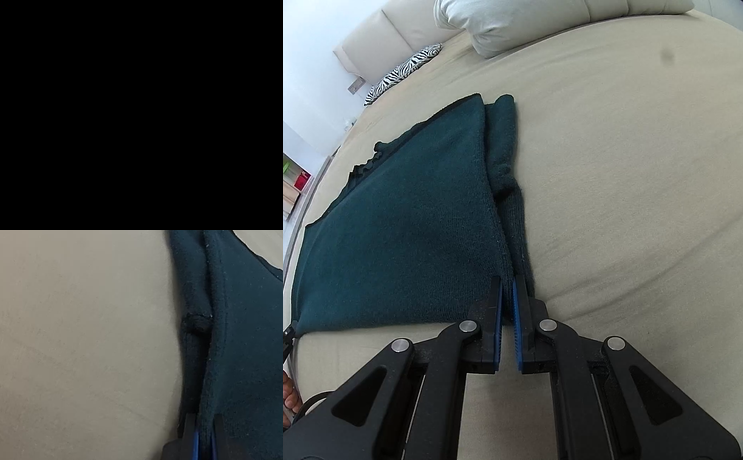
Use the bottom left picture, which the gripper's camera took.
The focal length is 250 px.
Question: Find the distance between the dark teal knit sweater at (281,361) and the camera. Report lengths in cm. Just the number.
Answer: 16.9

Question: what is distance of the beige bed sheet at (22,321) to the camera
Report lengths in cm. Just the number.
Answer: 11.2

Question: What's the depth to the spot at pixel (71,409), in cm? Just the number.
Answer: 10.0

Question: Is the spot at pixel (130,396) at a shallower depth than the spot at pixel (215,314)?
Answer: Yes.

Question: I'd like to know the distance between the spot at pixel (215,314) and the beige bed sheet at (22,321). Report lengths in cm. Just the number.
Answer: 11.4

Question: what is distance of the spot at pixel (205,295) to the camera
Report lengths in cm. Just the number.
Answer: 16.2

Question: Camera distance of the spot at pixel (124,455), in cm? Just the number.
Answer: 9.8

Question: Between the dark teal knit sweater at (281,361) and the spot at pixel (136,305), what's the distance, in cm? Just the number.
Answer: 11.9

